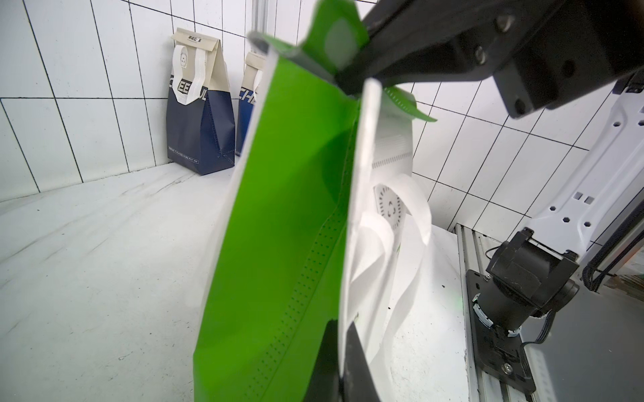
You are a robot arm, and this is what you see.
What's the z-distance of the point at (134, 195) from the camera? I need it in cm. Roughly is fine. About 41 cm.
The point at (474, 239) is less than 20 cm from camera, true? No.
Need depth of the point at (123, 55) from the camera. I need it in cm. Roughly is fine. About 45 cm.
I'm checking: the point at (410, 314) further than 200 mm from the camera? Yes.
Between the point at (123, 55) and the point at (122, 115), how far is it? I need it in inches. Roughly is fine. About 4 in.
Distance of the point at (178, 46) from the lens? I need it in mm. About 480 mm.
